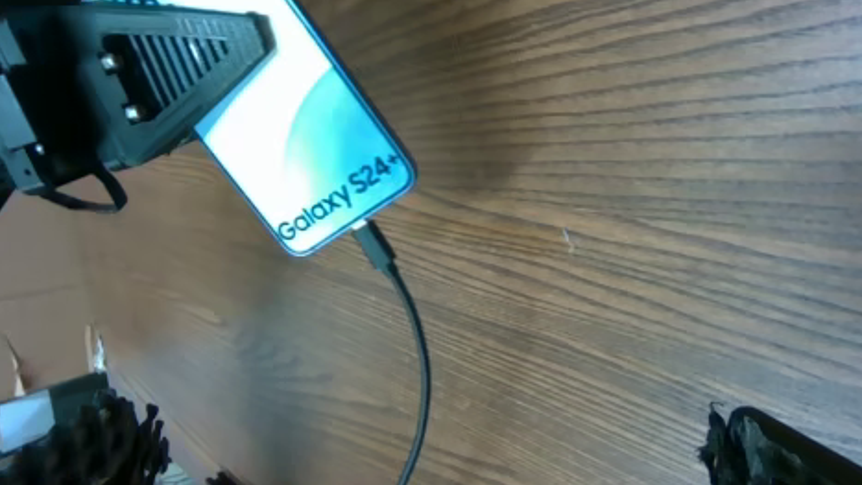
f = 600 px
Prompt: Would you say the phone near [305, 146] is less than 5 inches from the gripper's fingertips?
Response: no

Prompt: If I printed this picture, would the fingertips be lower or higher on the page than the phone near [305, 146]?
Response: lower

